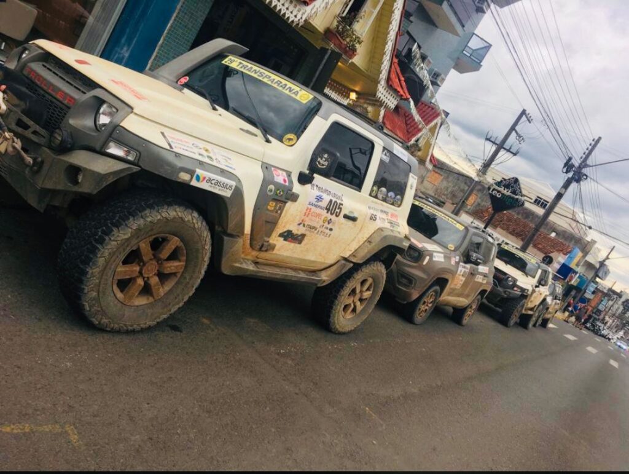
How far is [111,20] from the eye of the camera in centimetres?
877

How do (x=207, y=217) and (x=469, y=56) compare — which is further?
(x=469, y=56)

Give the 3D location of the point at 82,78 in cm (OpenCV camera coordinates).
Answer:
(-158, -108, 314)

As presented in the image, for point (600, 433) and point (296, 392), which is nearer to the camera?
point (296, 392)

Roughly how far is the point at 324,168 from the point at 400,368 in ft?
8.85

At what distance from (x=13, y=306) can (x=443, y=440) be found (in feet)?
11.6

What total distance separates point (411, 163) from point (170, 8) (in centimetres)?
616

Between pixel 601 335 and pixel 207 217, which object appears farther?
pixel 601 335

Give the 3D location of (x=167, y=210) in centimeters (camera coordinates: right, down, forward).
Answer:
(-94, -17, 297)

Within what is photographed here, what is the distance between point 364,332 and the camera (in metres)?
6.08

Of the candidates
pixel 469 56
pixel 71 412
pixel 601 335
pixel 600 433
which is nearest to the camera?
pixel 71 412

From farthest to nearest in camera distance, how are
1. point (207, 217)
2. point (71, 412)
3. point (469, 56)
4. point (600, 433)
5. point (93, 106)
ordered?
point (469, 56)
point (600, 433)
point (207, 217)
point (93, 106)
point (71, 412)

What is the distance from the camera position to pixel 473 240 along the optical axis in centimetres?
830

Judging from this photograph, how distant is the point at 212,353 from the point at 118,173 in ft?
5.33

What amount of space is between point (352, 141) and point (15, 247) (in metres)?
3.01

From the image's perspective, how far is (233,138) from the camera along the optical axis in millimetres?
3326

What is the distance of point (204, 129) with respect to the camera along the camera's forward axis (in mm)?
3178

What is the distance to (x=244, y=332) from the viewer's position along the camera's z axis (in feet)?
13.9

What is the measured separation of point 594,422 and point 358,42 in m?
9.54

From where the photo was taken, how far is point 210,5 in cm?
947

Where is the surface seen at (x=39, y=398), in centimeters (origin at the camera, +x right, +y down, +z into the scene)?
(-142, 83, 238)

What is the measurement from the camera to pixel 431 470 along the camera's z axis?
11.4ft

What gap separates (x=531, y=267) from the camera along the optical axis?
529 inches
